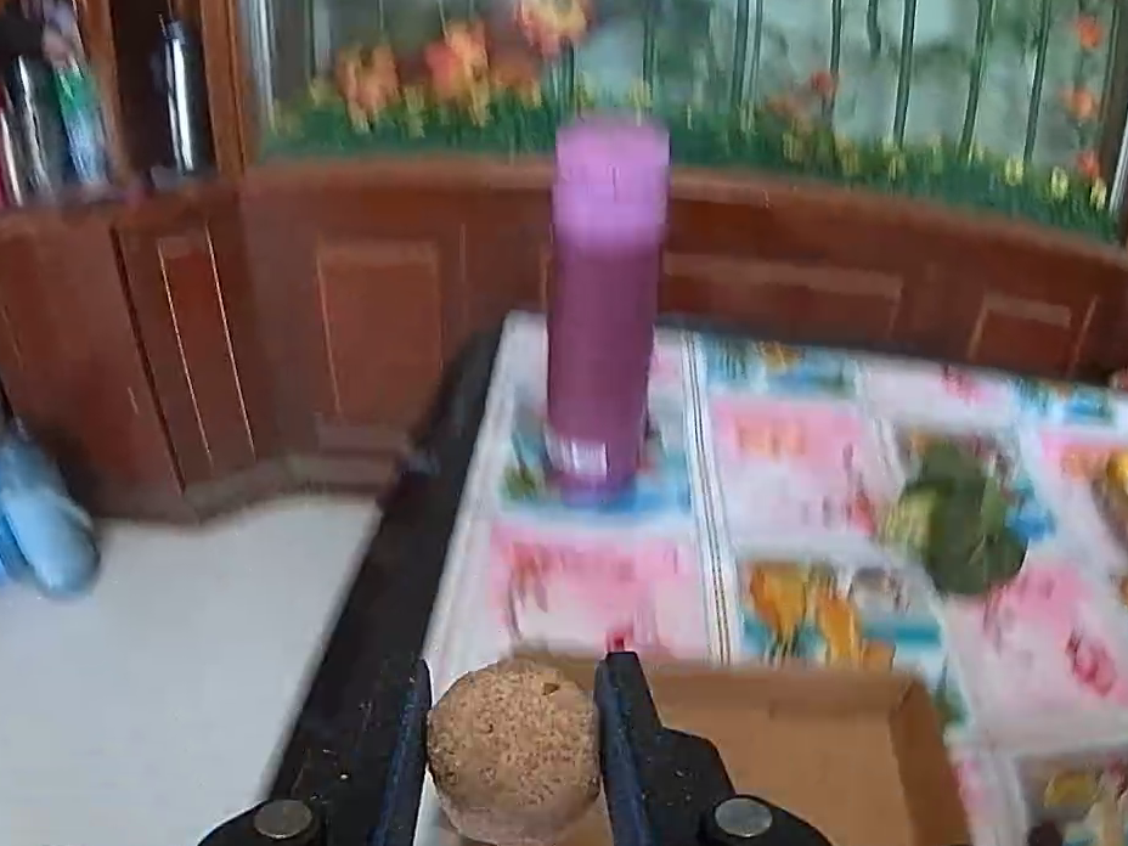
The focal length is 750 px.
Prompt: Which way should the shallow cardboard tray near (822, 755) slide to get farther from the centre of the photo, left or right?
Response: Right

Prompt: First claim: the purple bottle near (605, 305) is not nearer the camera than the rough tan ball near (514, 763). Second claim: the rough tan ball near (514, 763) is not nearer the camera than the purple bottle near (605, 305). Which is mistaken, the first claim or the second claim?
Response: The second claim

